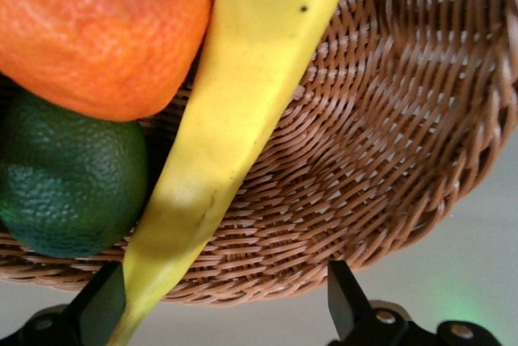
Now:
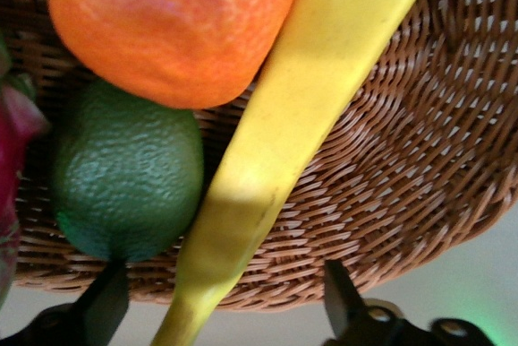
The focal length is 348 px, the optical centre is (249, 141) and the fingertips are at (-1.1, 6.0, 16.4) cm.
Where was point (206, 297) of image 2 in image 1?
[145, 294]
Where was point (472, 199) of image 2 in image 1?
[410, 206]
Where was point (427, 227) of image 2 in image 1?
[368, 232]
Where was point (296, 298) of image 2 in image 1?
[243, 294]
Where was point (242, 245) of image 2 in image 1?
[182, 245]
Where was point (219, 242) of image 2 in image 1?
[160, 242]
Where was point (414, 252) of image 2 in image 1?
[354, 255]
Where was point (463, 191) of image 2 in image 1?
[403, 198]
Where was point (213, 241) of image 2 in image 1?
[154, 241]
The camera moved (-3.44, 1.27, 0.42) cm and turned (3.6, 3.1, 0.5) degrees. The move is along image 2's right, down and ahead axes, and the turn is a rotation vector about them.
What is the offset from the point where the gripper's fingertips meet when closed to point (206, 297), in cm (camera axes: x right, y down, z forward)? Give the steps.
Same point in image 1: (145, 294)
Lens distortion: small
With the camera's turn undone = (145, 294) rotated by (-3.6, -3.1, -0.5) degrees = (122, 325)
Shift in x = 122 − 206 = -84 px
Pixels from centre = 122 − 249 = -127 px
Depth = (focal length × move right − pixels from centre × move ahead) / shift = (348 × (-3.44) − (-127) × 0.42) / (-84) = (-1197.12 − (-53.34)) / (-84) = -1143.78 / (-84) = 13.6 cm
Right of the camera = (x − centre x) × depth / focal length = (206 − 249) × 13.6 / 348 = -1.7 cm
Down from the camera = (y − centre y) × depth / focal length = (297 − 141) × 13.6 / 348 = 6.1 cm
Offset = (right, down, depth) − fingertips = (-1.7, 6.1, 13.6) − (-1.1, 6.0, 16.4) = (-0.6, 0.1, -2.8) cm
Between the fingers? maybe
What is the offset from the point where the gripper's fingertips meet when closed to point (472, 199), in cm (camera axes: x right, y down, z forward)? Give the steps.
Same point in image 1: (410, 206)
Lens distortion: small
With the camera's turn undone = (410, 206) rotated by (-3.6, -3.1, -0.5) degrees = (390, 226)
Shift in x = 390 − 472 = -82 px
Pixels from centre = 390 − 249 = 141 px
Depth = (focal length × move right − pixels from centre × move ahead) / shift = (348 × (-3.44) − 141 × 0.42) / (-82) = (-1197.12 − 59.22) / (-82) = -1256.34 / (-82) = 15.3 cm
Right of the camera = (x − centre x) × depth / focal length = (472 − 249) × 15.3 / 348 = 9.8 cm
Down from the camera = (y − centre y) × depth / focal length = (199 − 141) × 15.3 / 348 = 2.6 cm
Offset = (right, down, depth) − fingertips = (9.8, 2.6, 15.3) − (-1.1, 6.0, 16.4) = (10.9, -3.4, -1.1) cm
Between the fingers? no
